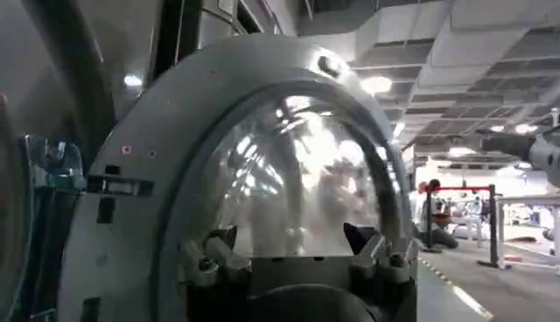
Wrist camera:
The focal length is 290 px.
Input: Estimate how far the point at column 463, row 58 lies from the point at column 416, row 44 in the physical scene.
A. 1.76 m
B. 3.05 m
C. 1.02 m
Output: C
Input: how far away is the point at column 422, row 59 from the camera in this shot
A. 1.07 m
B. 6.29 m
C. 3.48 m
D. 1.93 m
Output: B
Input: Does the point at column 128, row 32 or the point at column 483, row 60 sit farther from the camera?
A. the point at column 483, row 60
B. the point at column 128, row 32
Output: A
